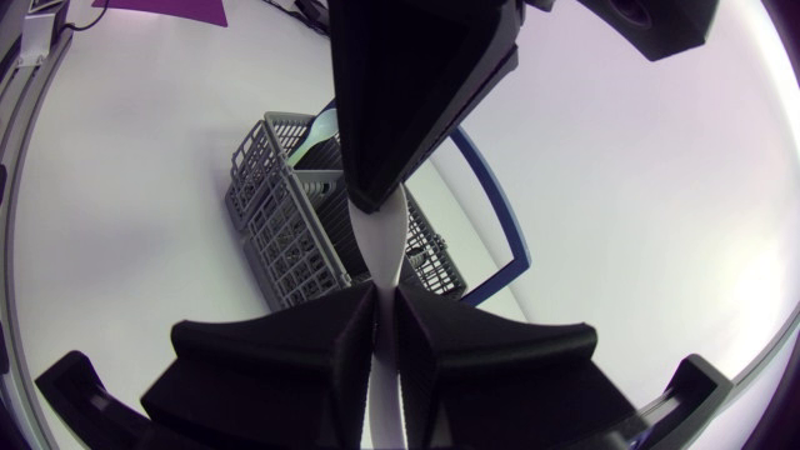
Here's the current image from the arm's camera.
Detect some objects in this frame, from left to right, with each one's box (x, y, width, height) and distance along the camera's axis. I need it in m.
1. gray cutlery basket: [225, 112, 241, 199], 0.201 m
2. light blue plastic utensil: [288, 109, 51, 59], 0.261 m

